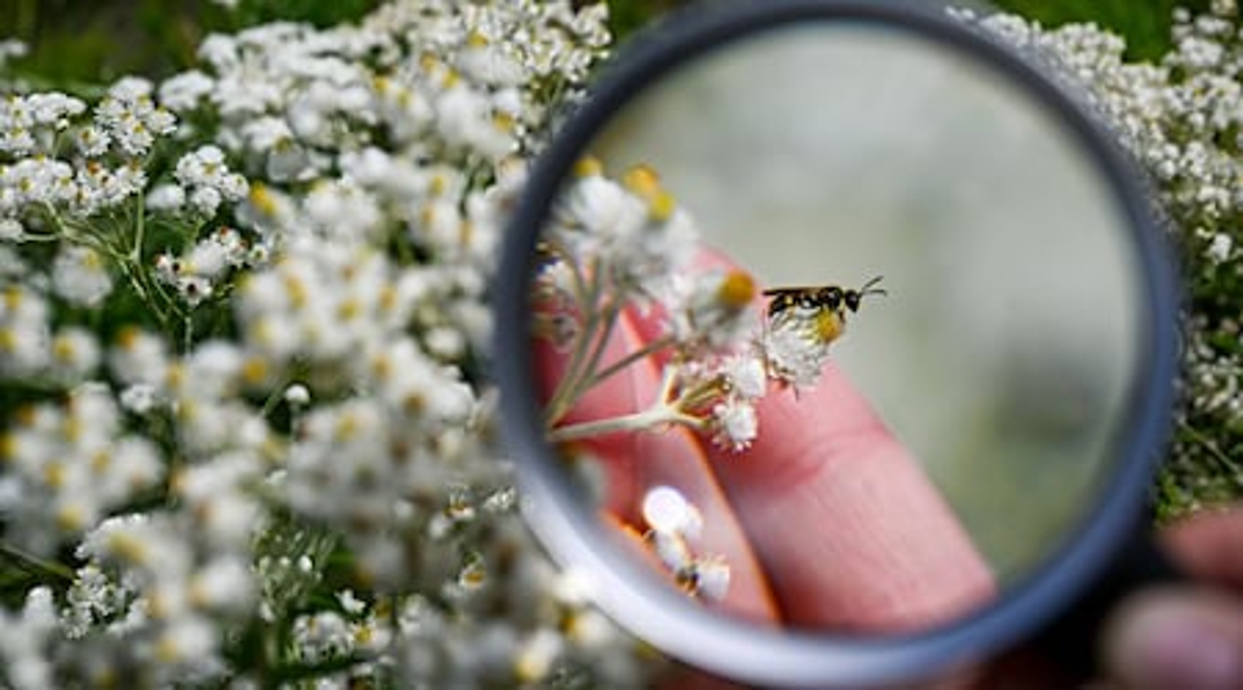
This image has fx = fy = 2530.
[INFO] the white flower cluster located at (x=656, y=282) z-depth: 25 cm
